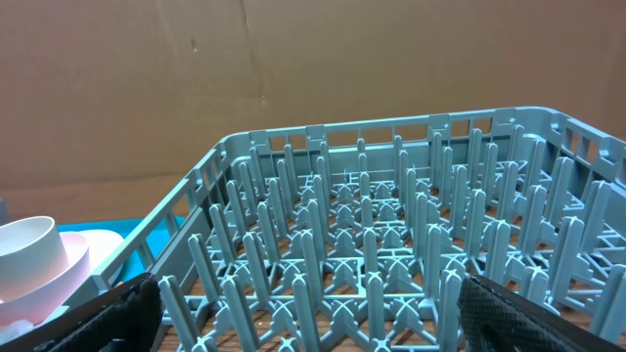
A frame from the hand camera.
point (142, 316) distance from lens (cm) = 8
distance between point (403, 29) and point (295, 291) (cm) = 47
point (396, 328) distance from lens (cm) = 27
